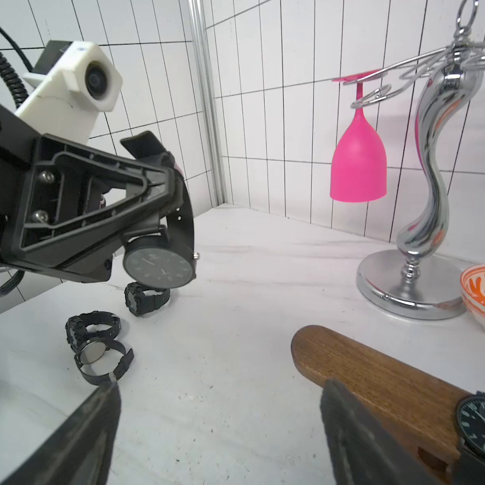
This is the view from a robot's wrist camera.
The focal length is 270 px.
how much sideways and how much vertical for the gripper to target the dark watch located at x=158, y=264
A) left by 3.5 centimeters, up by 0.8 centimeters
B) right by 3.5 centimeters, up by 0.8 centimeters
Answer: A
